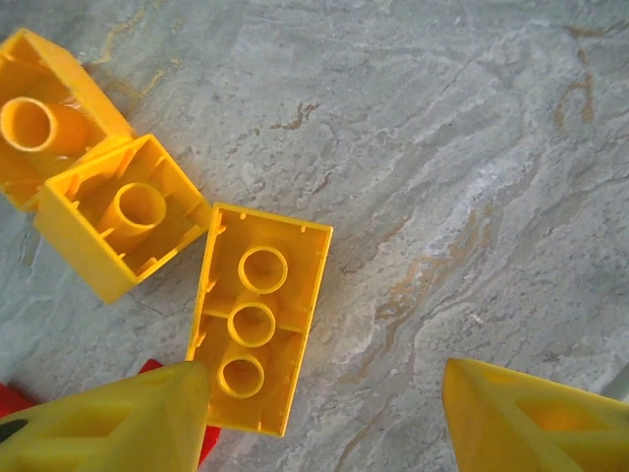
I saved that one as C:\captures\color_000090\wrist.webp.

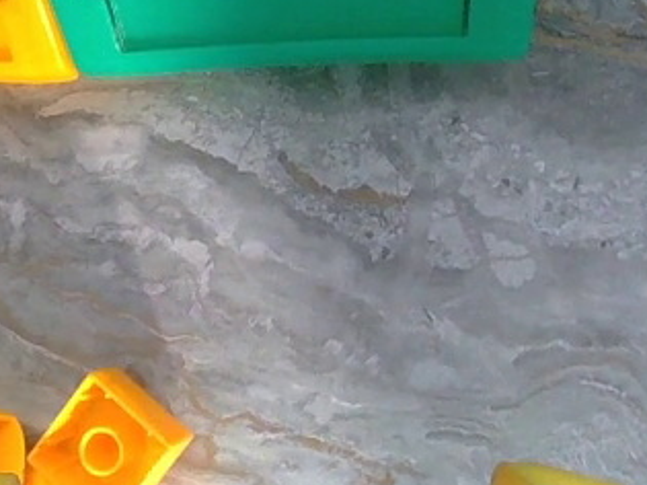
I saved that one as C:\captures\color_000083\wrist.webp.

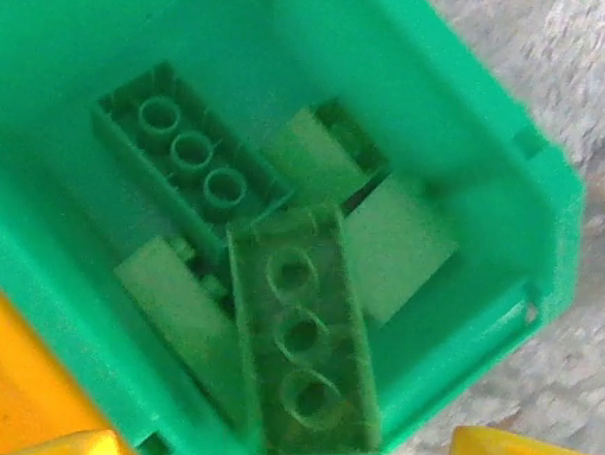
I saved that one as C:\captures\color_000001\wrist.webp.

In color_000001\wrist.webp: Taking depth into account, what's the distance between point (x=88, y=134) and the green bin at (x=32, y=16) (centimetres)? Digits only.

5.5

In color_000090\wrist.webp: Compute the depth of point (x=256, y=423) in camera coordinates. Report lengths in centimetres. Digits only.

11.2

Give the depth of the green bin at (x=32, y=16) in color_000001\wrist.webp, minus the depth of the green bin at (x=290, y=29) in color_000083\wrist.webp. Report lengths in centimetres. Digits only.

-5.4

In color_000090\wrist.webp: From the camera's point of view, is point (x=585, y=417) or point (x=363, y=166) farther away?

point (x=363, y=166)

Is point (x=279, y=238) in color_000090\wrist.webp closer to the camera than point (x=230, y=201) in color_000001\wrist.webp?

yes

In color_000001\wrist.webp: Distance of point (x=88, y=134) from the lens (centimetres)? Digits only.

19.8

